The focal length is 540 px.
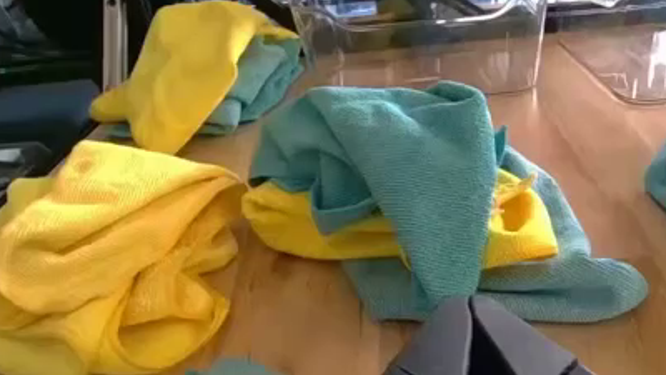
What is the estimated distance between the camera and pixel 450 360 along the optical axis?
2.85 inches

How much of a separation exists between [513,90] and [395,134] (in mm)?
297

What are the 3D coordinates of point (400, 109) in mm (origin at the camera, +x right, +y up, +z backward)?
(43, 49, -341)

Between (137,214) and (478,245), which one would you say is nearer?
(478,245)

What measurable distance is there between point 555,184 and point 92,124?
0.524 metres

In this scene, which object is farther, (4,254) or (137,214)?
(137,214)

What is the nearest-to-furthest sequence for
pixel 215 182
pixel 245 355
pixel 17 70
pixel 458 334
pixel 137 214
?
pixel 458 334 < pixel 245 355 < pixel 137 214 < pixel 215 182 < pixel 17 70

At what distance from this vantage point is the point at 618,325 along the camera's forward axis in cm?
26.6

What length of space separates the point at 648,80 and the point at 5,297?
0.526m

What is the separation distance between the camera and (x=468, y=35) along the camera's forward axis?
1.753 feet

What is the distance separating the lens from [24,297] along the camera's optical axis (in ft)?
1.025

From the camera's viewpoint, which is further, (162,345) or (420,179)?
(162,345)

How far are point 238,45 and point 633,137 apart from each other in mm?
374

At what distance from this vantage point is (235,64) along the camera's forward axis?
1.714ft

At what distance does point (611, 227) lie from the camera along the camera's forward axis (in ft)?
1.102

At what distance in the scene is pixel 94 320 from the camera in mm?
298

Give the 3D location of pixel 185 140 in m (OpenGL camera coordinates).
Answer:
(-0.131, 0.041, -0.524)

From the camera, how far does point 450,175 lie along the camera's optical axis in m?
0.282

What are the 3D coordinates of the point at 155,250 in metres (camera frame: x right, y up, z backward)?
(-0.102, -0.038, -0.335)

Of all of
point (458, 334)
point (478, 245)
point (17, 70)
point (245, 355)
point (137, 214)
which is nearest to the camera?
point (458, 334)

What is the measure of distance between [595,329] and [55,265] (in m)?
0.296

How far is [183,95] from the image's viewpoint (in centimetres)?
52.3

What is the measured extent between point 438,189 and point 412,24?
30.9 centimetres
